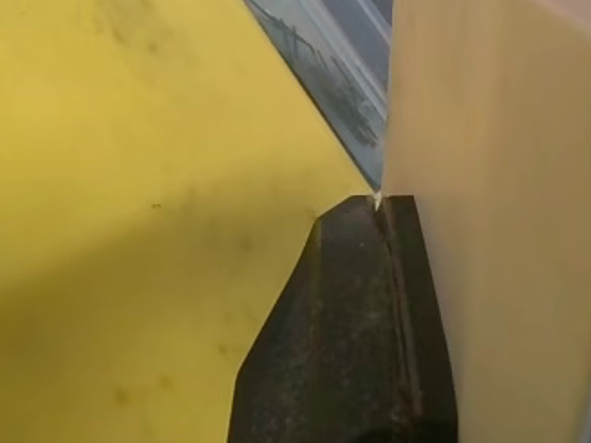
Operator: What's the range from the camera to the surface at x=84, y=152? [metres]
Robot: I'd say 0.250 m.
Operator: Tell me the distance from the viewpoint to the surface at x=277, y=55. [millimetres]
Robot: Around 449 mm.
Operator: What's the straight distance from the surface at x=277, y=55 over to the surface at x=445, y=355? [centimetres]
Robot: That's roughly 40.3 cm.
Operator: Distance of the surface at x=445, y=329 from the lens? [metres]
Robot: 0.064 m, roughly.
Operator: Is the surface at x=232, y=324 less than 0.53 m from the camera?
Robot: yes
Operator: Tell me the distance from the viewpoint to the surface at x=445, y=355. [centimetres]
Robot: The camera is 6.3 cm from the surface at x=445, y=355.
